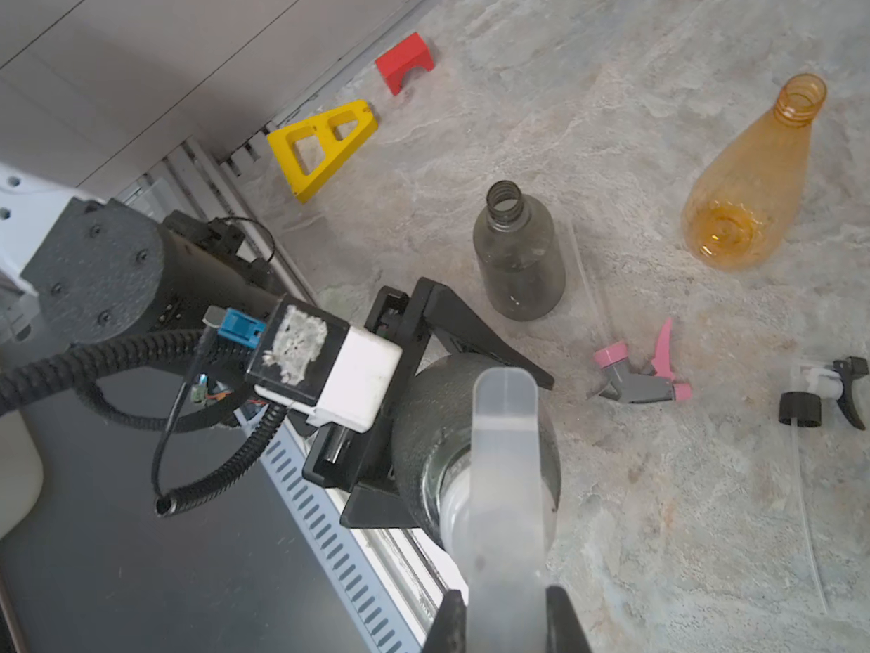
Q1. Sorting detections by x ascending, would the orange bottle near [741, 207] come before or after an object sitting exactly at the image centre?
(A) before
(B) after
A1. (B)

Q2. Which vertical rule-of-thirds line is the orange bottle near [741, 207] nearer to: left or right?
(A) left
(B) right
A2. (B)

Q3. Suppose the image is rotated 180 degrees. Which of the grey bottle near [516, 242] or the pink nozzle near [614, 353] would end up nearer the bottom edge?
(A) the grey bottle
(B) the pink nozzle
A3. (A)

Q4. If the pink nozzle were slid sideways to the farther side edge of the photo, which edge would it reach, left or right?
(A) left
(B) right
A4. (A)

